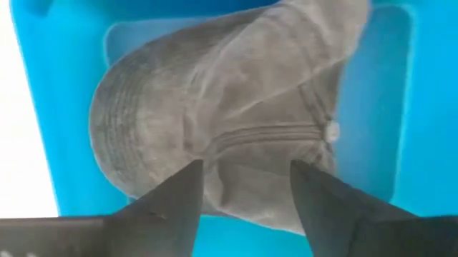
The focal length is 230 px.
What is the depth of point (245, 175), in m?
0.122
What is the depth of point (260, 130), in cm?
11.9
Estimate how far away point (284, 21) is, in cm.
10.9
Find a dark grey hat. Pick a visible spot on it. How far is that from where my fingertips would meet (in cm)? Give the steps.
Where the fingertips would meet: at (250, 169), depth ≈ 10.9 cm
Dark grey hat: at (236, 122), depth ≈ 12.0 cm
Ahead = object depth - fingertip depth = 12.0 - 10.9 = 1.1 cm
Right of the fingertips ≈ -0.6 cm
Down from the fingertips ≈ -2.2 cm
Total distance = sqrt(ahead^2 + right^2 + down^2) = sqrt(1.1^2 + (-0.6)^2 + (-2.2)^2) = 2.5 cm
